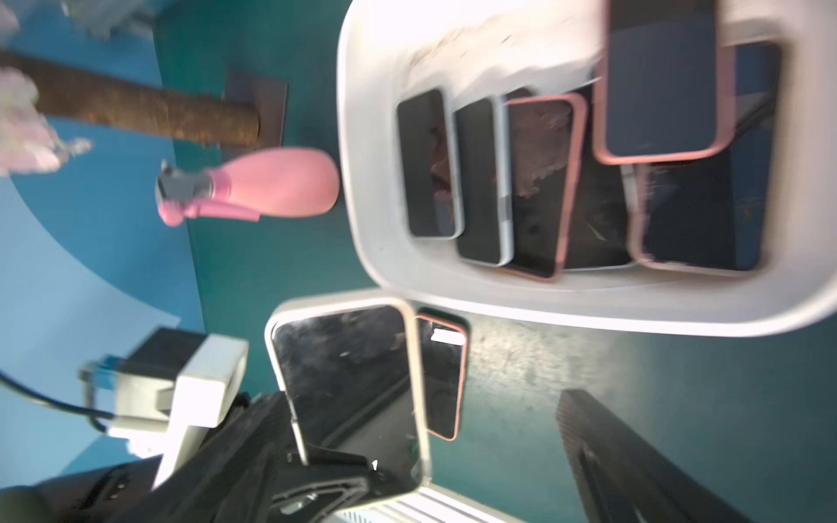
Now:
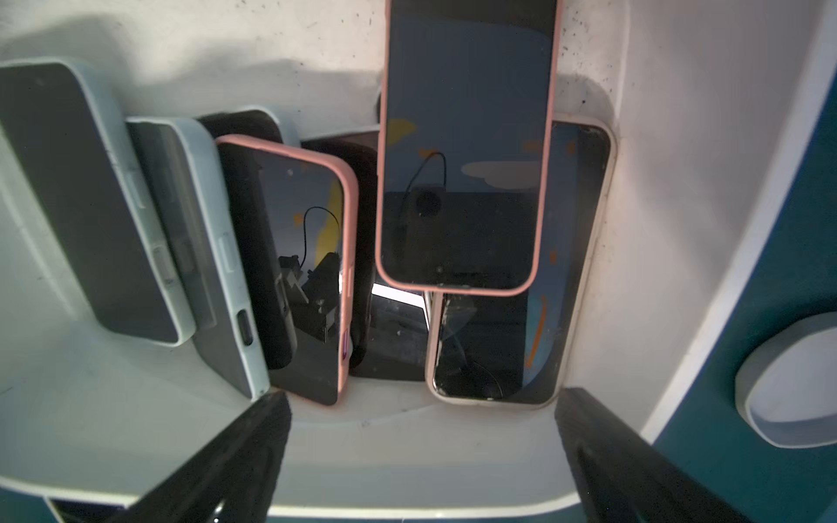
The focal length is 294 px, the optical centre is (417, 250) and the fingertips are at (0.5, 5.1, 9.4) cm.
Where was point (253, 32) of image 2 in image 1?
[514, 57]
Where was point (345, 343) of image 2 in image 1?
[567, 218]
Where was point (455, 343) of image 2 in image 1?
[661, 215]
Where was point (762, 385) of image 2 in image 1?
out of view
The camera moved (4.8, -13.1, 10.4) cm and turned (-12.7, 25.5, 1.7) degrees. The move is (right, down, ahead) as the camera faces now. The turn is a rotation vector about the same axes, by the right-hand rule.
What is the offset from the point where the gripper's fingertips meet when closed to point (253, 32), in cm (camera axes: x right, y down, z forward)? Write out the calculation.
Same point in image 1: (514, 57)
Lens distortion: small
Corrected for the turn = (514, 57) rotated by (12.7, -25.5, -1.7) degrees = (377, -43)
Shift in x = 377 − 253 = 124 px
Pixels from centre = 377 − 417 = -40 px
Depth = (focal length × move right − pixels from centre × move ahead) ÷ shift = (294 × 4.8 − (-40) × 10.4) ÷ 124 = (1411.2 − (-416)) ÷ 124 = 1827.2 ÷ 124 = 14.7 cm
Right of the camera ≈ -8.3 cm
Down from the camera ≈ -10.2 cm
From the fingertips = (right, down, depth) − fingertips = (-8.3, -10.2, 14.7) − (0.5, 5.1, 9.4) = (-8.8, -15.3, 5.3) cm
If I closed now, would that point be between the fingertips? no
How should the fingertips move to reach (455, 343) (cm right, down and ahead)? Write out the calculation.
Same point in image 1: (661, 215)
Lens distortion: small
Corrected for the turn = (661, 215) rotated by (12.7, -25.5, -1.7) degrees = (495, 156)
Shift in y = 156 − 343 = -187 px
Pixels from centre = 156 − 250 = -94 px
Depth = (focal length × move down − pixels from centre × move ahead) ÷ shift = (294 × (-13.1) − (-94) × 10.4) ÷ (-187) = (-3851.4 − (-977.6)) ÷ (-187) = -2873.8 ÷ (-187) = 15.4 cm
Right of the camera ≈ 2.0 cm
Down from the camera ≈ 4.5 cm
From the fingertips = (right, down, depth) − fingertips = (2.0, 4.5, 15.4) − (0.5, 5.1, 9.4) = (1.5, -0.6, 6.0) cm
If I closed now, would that point be between the fingertips? no
